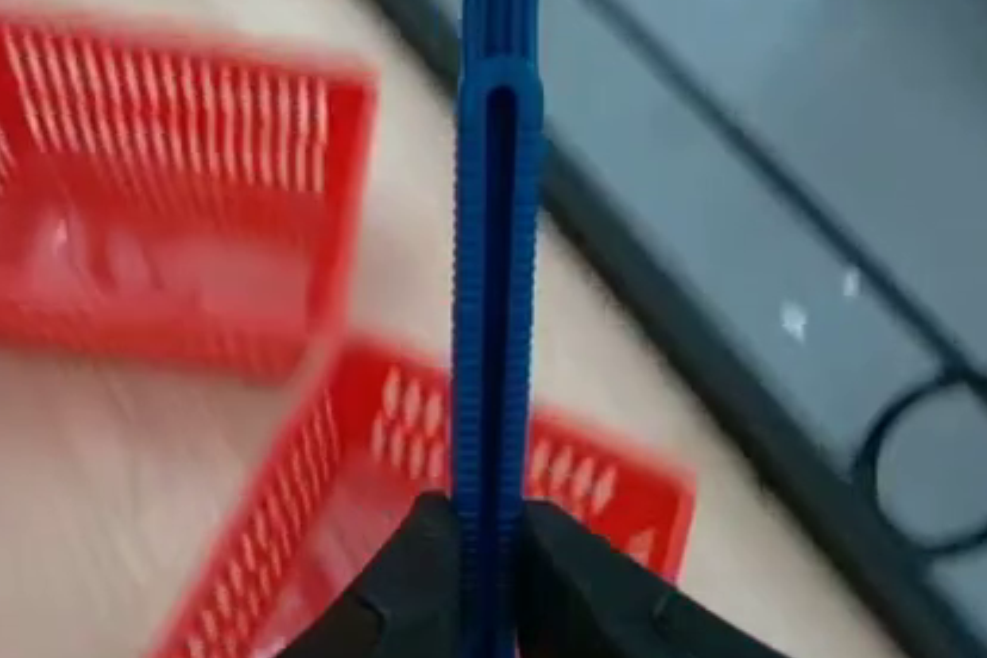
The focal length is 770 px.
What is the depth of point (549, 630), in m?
0.081
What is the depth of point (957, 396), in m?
1.340
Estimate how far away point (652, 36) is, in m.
1.658
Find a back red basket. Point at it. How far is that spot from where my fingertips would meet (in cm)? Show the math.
Where the fingertips would meet: pixel (480, 528), depth ~ 10.9 cm
Back red basket: pixel (101, 201), depth ~ 29.8 cm
Forward = object depth - fingertip depth = 29.8 - 10.9 = 18.9 cm
Right of the fingertips ~ -12.8 cm
Down from the fingertips ~ -9.4 cm
Total distance = sqrt(forward**2 + right**2 + down**2) = sqrt(18.9**2 + (-12.8)**2 + (-9.4)**2) = 24.7 cm
